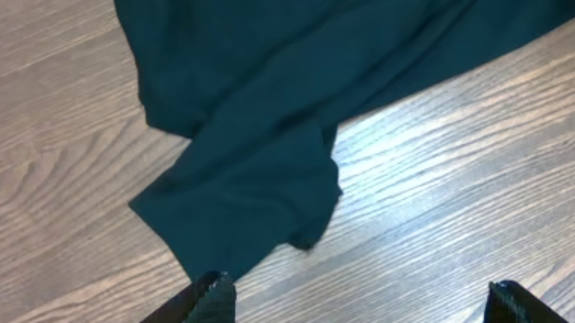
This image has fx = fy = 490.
please estimate depth for the point at (530,170)
In m, please.
0.424 metres

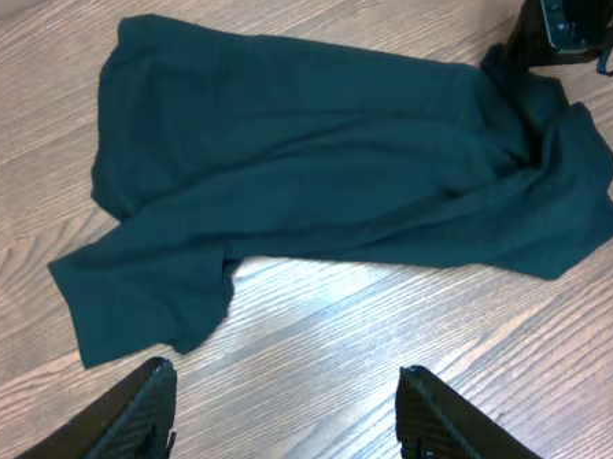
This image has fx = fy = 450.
please estimate depth for the point at (314,29)
In m, please.
0.490 metres

